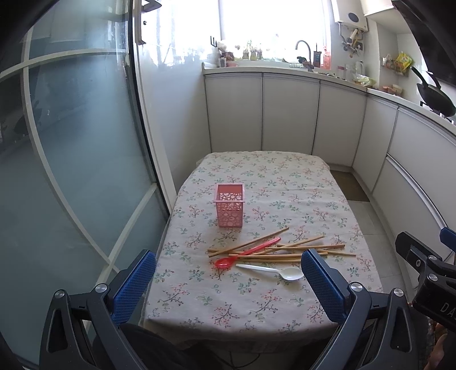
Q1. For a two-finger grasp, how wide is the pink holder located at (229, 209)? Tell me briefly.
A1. The pink holder located at (229, 209) is roughly 7.0 cm across.

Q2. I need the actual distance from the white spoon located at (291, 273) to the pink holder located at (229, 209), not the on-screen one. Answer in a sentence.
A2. In the real scene, the white spoon located at (291, 273) and the pink holder located at (229, 209) are separated by 22.5 cm, point to point.

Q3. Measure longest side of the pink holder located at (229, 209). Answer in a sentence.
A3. The span of the pink holder located at (229, 209) along its longest direction is 12.5 cm.

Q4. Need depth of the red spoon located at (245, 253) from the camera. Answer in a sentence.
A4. From the lens, the red spoon located at (245, 253) is about 42.1 cm away.

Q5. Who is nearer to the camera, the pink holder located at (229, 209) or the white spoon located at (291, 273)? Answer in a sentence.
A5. Depth-wise, of the pink holder located at (229, 209) and the white spoon located at (291, 273), the nearer is the white spoon.

